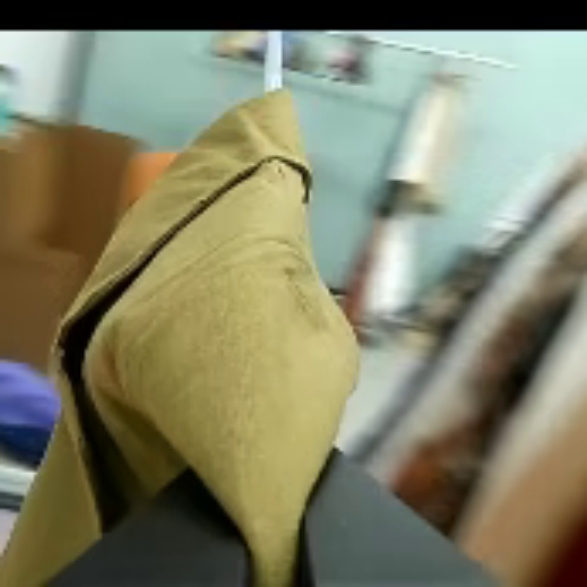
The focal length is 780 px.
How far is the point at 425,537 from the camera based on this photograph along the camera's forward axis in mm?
160

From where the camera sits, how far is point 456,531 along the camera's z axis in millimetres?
622

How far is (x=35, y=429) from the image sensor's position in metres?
1.40

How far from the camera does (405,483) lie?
734mm
